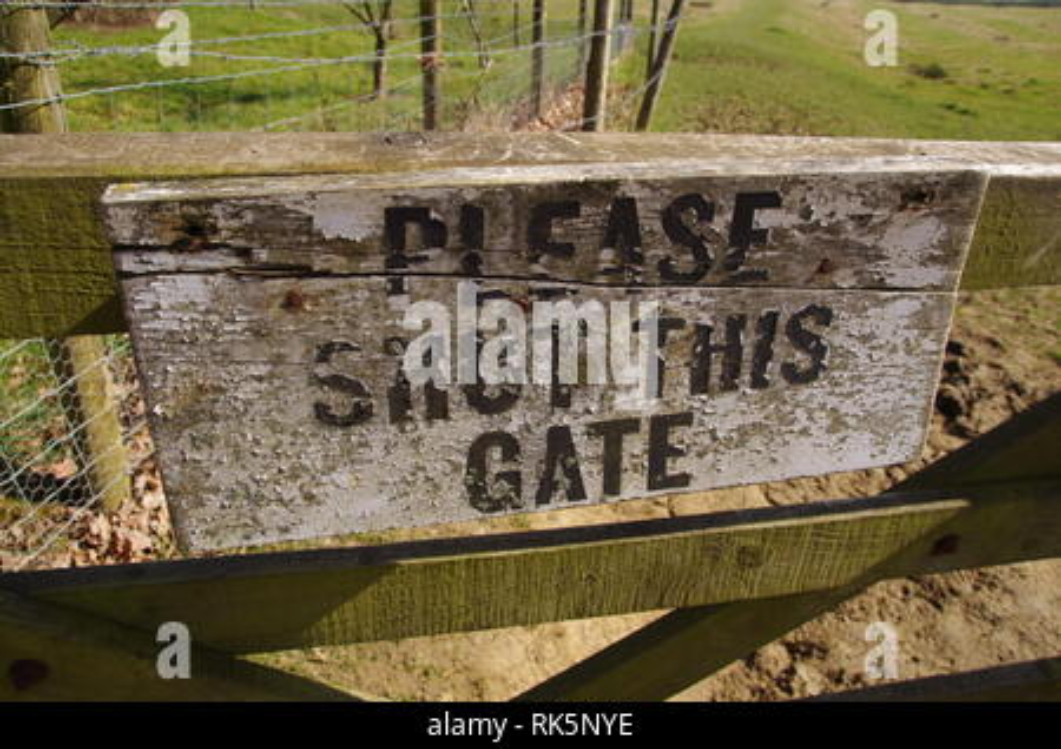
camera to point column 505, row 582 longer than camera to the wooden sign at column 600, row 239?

yes

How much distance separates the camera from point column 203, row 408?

Roughly 0.596 meters.

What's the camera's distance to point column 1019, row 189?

That's 0.660 meters.

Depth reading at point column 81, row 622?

It's roughly 0.655 meters from the lens.

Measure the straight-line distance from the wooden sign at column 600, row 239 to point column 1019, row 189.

I get 0.249 meters.

